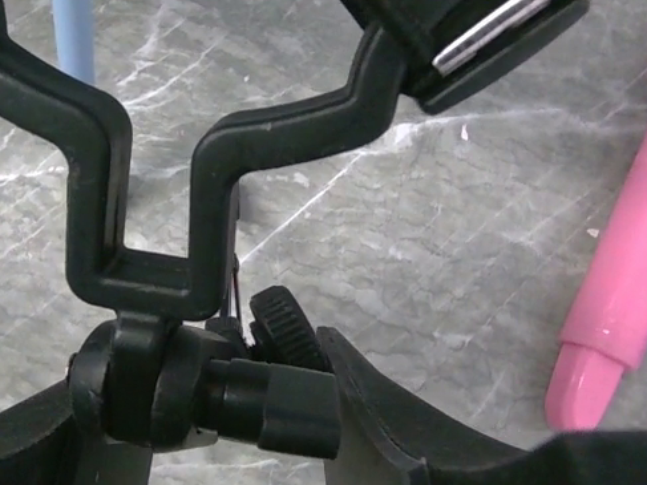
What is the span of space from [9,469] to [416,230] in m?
0.244

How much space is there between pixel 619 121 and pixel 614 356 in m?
0.125

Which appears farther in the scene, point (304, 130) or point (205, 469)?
point (205, 469)

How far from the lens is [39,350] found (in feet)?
0.859

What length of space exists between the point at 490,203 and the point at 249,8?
0.163m

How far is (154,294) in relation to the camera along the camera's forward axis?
81 mm

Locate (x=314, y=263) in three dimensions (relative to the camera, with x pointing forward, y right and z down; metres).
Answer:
(0.279, -0.005, 0.010)

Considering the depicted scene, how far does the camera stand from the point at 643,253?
257 mm

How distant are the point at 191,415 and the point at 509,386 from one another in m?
0.217

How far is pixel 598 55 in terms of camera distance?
12.35 inches

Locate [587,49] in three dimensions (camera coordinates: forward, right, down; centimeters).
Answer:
(31.4, 13.4, -9.8)

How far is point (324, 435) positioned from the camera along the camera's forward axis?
0.282 ft

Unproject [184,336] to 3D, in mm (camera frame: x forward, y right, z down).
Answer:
(89, -22, 15)

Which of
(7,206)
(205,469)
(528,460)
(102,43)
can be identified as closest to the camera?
(528,460)

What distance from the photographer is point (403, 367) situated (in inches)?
10.63

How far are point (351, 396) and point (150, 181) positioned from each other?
219 millimetres

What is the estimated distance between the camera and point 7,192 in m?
0.280

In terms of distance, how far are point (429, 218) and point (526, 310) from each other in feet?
0.203

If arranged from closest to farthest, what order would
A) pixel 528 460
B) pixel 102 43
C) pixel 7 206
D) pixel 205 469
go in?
pixel 528 460
pixel 205 469
pixel 7 206
pixel 102 43

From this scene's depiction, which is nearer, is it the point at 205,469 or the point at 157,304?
the point at 157,304

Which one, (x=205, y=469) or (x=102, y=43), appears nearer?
(x=205, y=469)

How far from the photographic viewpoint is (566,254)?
287 millimetres

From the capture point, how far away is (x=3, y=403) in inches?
10.04
